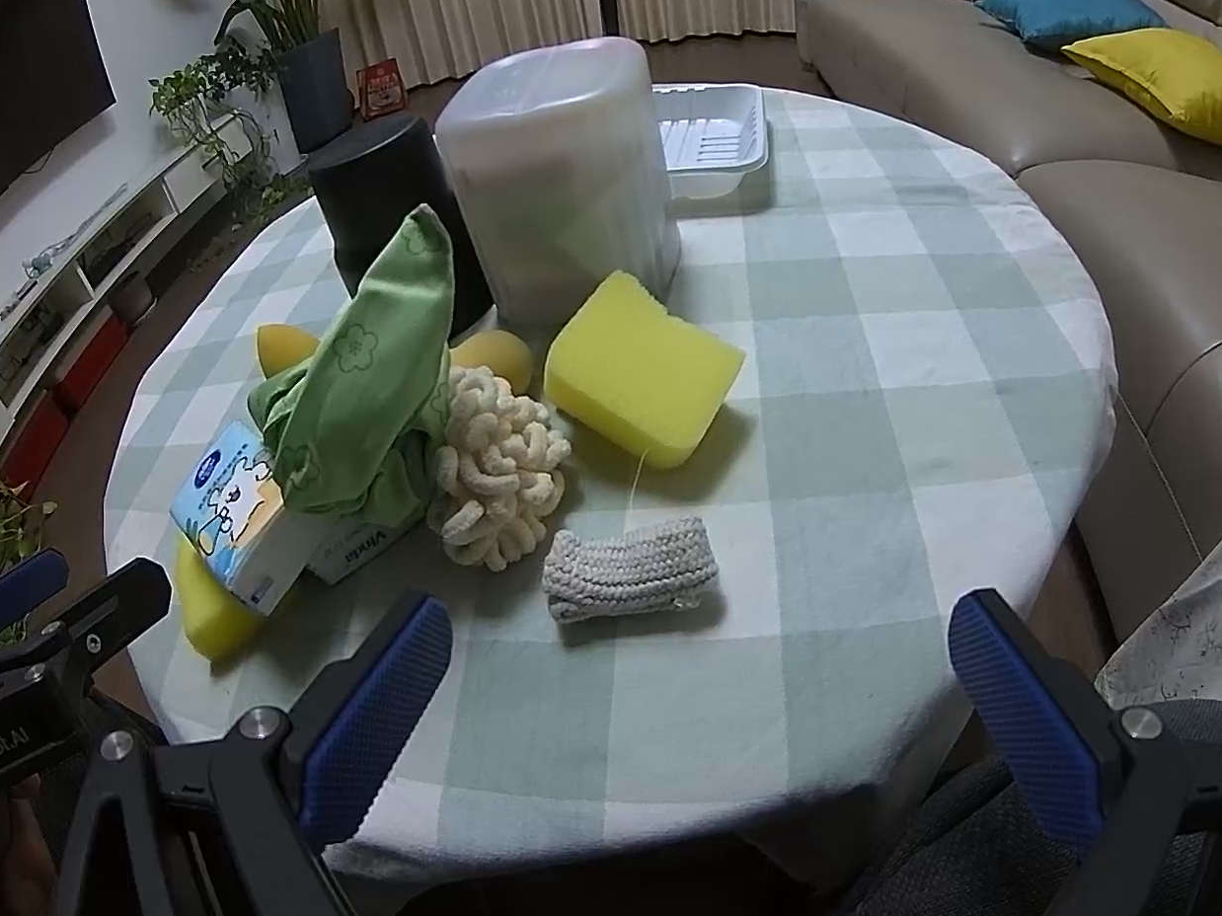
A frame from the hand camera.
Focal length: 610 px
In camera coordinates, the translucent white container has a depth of 9.1 in.
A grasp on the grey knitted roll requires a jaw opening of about 1.0 in.
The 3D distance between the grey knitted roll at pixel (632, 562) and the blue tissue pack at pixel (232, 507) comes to 5.8 in.
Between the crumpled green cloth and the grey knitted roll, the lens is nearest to the crumpled green cloth.
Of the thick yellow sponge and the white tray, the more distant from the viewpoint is the white tray.
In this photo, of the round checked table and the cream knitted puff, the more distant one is the round checked table.
